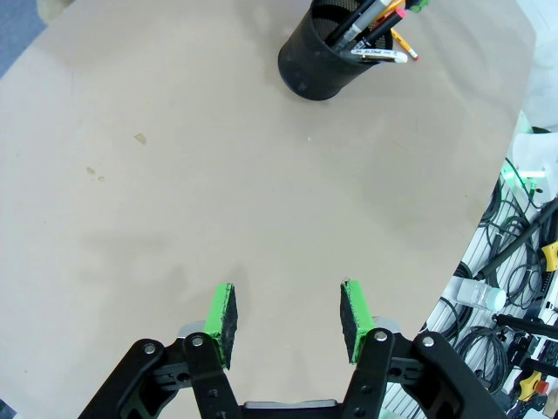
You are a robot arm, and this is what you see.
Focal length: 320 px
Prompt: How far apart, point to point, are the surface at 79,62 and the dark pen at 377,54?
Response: approx. 28.8 cm

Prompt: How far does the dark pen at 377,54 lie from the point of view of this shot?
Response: approx. 22.5 cm

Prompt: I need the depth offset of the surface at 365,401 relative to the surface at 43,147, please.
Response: approx. -17.0 cm

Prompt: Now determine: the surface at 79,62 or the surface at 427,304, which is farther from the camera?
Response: the surface at 427,304

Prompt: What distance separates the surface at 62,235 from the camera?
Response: approx. 25.6 cm

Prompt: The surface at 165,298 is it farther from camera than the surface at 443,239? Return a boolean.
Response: false

